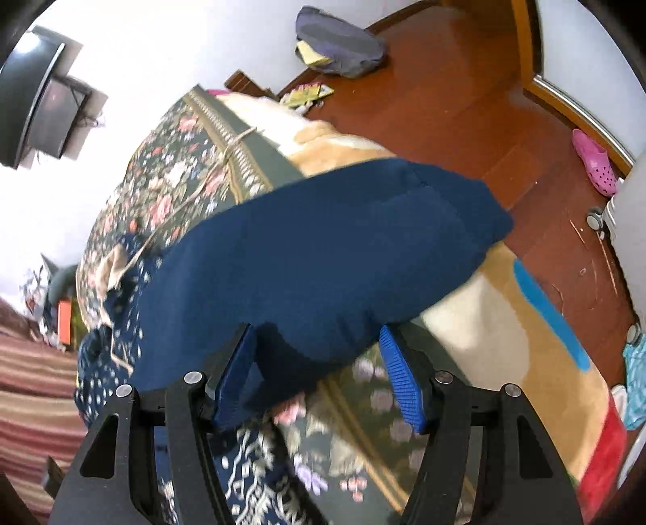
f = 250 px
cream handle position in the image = No cream handle in view.
the point at (276, 129) vs the wooden floor at (444, 101) farther = wooden floor at (444, 101)
